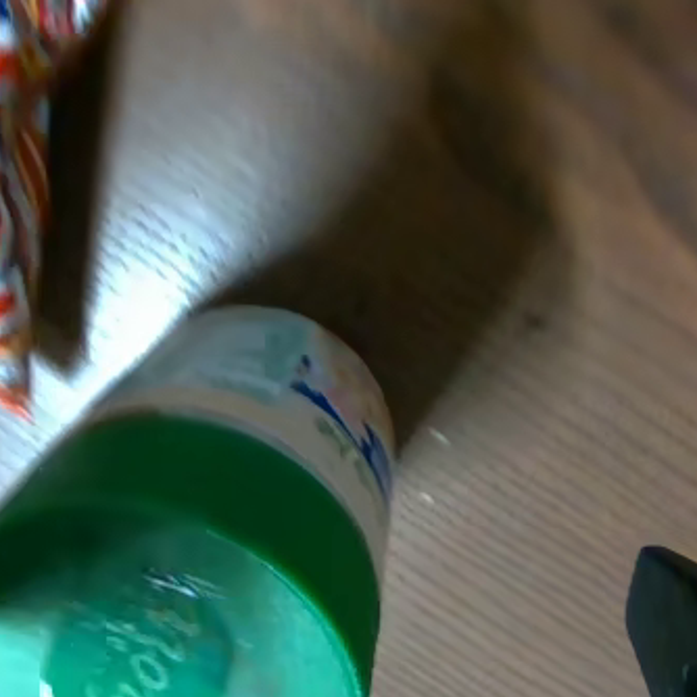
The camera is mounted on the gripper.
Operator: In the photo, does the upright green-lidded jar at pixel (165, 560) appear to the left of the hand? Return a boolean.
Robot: True
